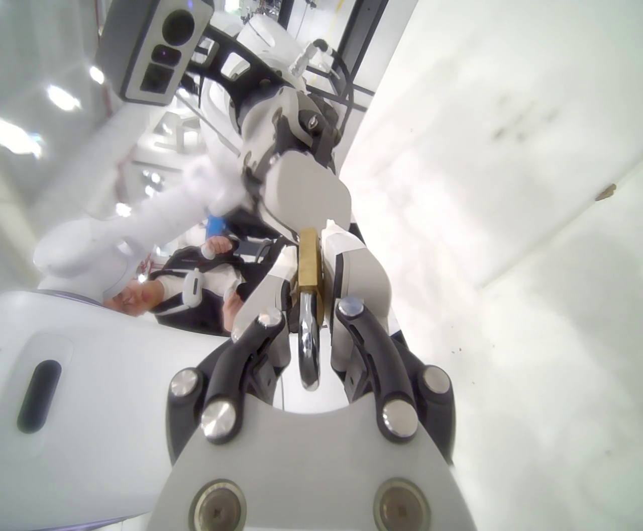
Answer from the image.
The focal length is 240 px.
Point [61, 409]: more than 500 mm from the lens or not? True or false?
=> false
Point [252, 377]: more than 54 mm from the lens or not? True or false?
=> true
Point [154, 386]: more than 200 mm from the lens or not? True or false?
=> true
